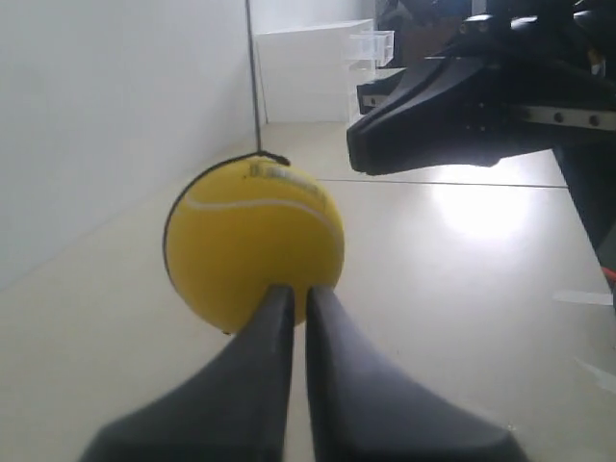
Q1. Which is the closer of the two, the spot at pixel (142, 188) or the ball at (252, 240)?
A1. The ball at (252, 240).

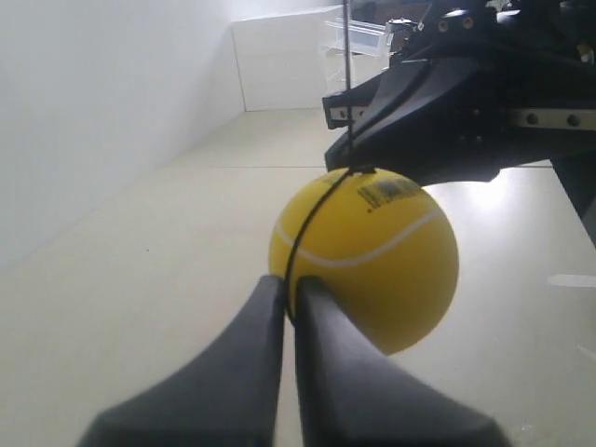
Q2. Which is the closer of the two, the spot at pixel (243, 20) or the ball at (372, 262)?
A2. The ball at (372, 262).

